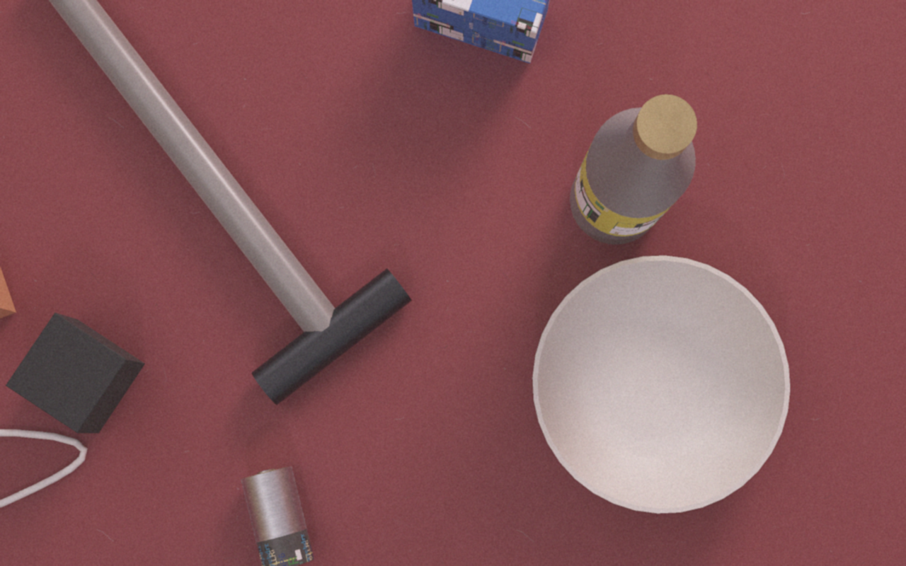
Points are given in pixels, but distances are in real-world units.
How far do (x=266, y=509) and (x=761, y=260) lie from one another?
14.13 inches

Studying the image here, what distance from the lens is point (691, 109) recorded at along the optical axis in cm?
71.1

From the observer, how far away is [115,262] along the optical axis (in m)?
0.936

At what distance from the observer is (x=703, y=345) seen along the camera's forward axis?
3.035 feet

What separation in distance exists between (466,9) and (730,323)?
261 mm

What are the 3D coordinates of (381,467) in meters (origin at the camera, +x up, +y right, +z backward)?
(-0.120, -0.047, -0.922)

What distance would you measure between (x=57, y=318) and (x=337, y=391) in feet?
0.598

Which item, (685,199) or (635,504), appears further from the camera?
(685,199)

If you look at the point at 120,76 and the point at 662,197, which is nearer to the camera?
the point at 662,197

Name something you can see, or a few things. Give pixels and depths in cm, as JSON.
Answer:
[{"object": "bowl", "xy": [661, 384], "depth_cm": 92.3}, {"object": "hammer", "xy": [238, 216], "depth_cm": 91.3}]

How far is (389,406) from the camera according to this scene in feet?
3.037

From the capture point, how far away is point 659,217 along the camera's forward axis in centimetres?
85.4

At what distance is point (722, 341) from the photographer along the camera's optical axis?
0.920m

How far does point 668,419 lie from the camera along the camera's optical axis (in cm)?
92.0

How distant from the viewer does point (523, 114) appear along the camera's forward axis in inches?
37.24

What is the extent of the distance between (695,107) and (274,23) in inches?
11.29

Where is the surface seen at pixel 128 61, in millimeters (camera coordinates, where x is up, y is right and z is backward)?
(145, -211, -925)

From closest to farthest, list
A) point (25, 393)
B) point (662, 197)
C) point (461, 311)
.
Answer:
1. point (662, 197)
2. point (25, 393)
3. point (461, 311)
